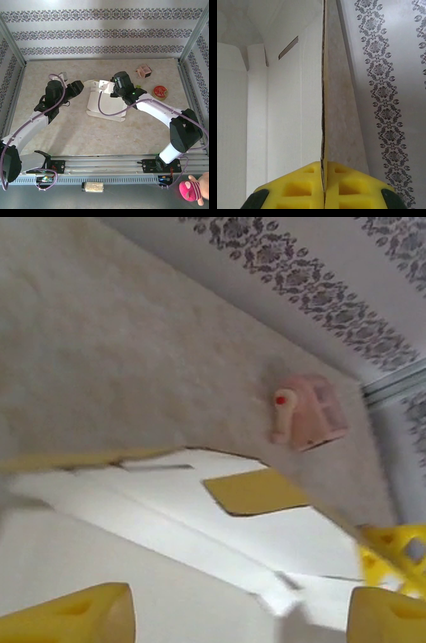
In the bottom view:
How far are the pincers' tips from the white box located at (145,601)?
Estimated at 28.7 centimeters.
